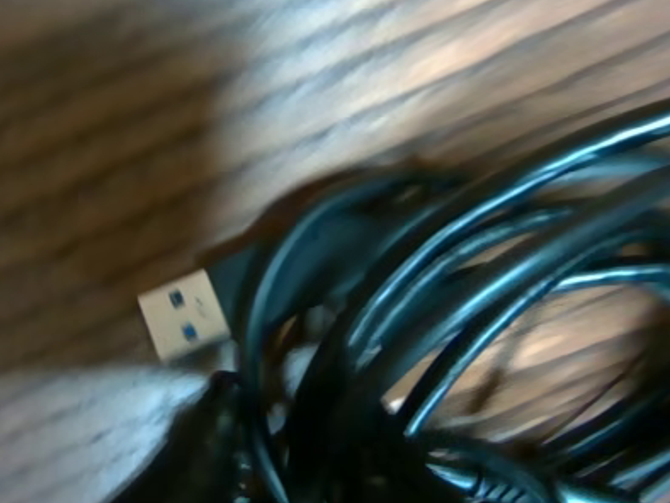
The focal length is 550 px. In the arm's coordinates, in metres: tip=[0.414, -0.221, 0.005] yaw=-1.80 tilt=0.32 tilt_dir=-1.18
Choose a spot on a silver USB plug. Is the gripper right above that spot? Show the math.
Silver USB plug: pixel (184, 320)
Going straight down, the gripper lands at: (291, 402)
Offset right in the picture ≈ -0.017 m
Offset up in the picture ≈ 0.012 m
Picture right, in the arm's axes = (cos(yaw), sin(yaw)) = (cos(-1.80), sin(-1.80)) = (-0.227, -0.974)
Picture up, in the arm's axes = (-sin(yaw), cos(yaw)) = (0.974, -0.227)
Move = offset right × picture right + offset up × picture up = -0.017 × (-0.227, -0.974) + 0.012 × (0.974, -0.227) = (0.016, 0.014) m
Target = tip + move = (0.414, -0.221) + (0.016, 0.014) = (0.430, -0.207) m
Distance to move = √(0.016² + 0.014²) = 0.021 m
Lined up (within 0.02 m)? 0.021 ≥ 0.02, so no
